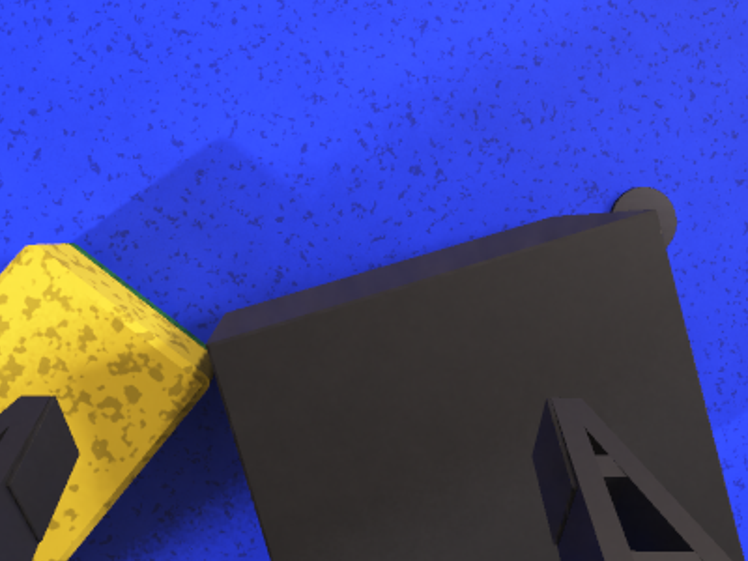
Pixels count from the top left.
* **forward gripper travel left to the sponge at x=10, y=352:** 5.1 centimeters
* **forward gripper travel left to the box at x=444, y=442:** 3.2 centimeters
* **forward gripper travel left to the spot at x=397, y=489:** 2.5 centimeters
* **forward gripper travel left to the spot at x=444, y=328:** 4.8 centimeters
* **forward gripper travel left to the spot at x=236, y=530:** 5.0 centimeters
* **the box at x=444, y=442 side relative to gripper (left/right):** Right
